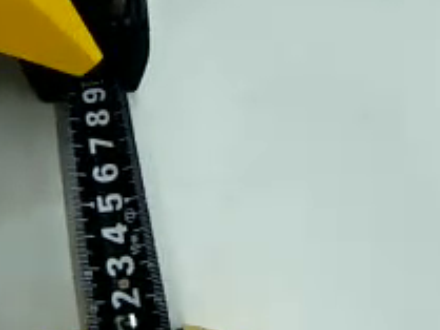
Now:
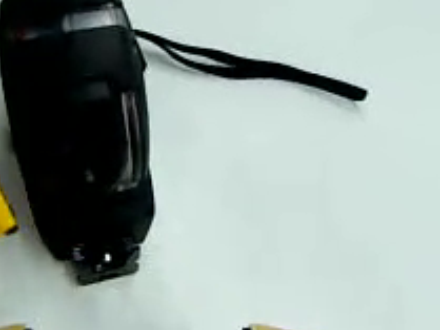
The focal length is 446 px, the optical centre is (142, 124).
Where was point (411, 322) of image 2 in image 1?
[431, 217]
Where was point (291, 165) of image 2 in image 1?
[311, 24]
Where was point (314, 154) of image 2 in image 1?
[338, 18]
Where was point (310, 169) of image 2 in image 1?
[332, 32]
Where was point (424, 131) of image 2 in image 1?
out of view
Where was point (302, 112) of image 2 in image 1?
out of view
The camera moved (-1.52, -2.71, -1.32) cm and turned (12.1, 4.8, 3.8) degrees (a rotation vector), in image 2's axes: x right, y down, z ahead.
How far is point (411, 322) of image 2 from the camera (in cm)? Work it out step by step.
Same point in image 1: (431, 217)
Lens distortion: too large to triangulate
Estimated depth ~ 15.2 cm
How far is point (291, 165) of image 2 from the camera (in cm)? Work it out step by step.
Same point in image 1: (311, 24)
Lens distortion: too large to triangulate
Estimated depth ~ 20.1 cm
